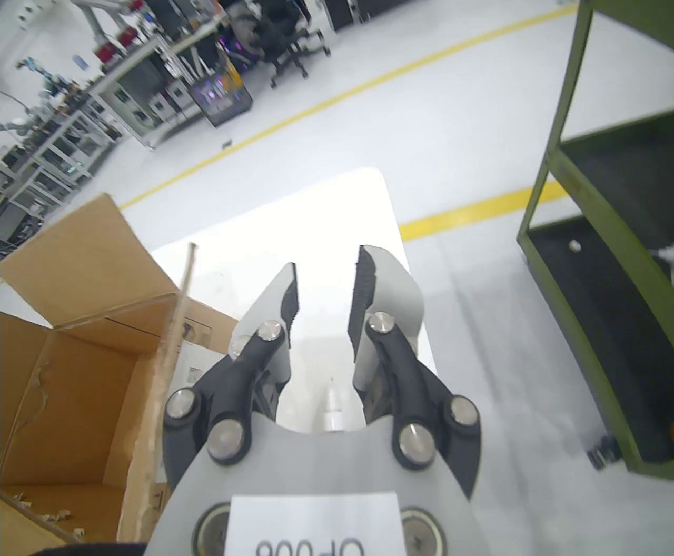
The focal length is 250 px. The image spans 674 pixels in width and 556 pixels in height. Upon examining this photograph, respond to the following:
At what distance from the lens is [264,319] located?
93mm

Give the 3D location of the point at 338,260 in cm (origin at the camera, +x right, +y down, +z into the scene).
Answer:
(1.7, -1.3, 41.5)

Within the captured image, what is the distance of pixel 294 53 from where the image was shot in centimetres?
239.3

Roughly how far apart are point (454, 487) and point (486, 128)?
5.272ft

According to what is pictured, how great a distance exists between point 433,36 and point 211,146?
218.4 centimetres

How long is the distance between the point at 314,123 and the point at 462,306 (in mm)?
1708

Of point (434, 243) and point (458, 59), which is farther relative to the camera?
point (458, 59)

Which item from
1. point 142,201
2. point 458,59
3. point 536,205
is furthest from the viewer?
point 142,201

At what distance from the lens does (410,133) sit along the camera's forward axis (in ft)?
4.701

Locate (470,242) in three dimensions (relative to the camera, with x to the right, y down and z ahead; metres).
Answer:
(0.561, -0.103, 0.973)

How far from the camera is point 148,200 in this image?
2.434m

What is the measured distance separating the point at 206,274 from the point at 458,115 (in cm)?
154.8

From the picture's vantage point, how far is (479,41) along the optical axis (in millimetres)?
1628

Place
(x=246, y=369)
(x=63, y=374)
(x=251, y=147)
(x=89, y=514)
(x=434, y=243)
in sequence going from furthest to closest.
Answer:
(x=251, y=147)
(x=434, y=243)
(x=63, y=374)
(x=89, y=514)
(x=246, y=369)

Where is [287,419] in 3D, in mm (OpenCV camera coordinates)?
(-52, 198, 328)

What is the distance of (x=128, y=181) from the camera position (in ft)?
9.744

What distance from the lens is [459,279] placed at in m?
0.922

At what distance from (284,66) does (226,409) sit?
3.234 m

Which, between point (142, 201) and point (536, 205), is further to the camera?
point (142, 201)

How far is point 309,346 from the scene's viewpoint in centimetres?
36.5

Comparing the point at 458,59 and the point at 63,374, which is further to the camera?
the point at 458,59

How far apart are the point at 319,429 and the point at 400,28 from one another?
3142mm

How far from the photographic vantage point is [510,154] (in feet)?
3.609
